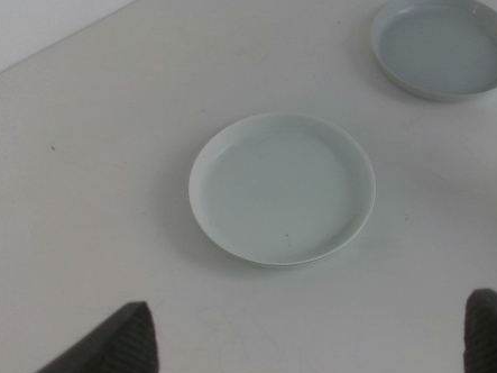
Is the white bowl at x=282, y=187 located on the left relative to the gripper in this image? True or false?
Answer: True
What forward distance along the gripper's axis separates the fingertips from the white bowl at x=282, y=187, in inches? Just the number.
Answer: 16.0
